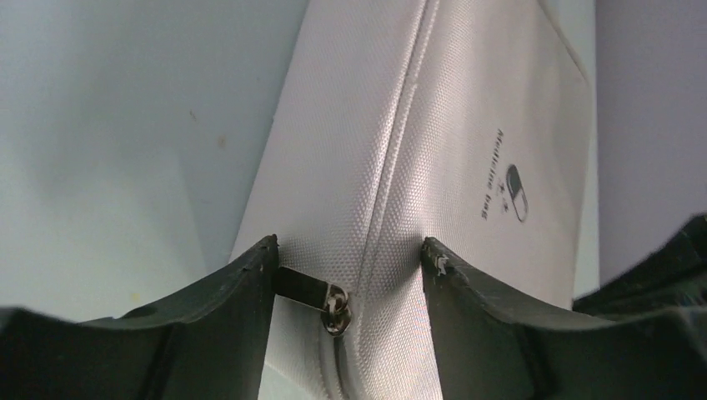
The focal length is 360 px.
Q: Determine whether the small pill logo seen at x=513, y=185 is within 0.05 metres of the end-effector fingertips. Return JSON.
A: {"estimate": false}
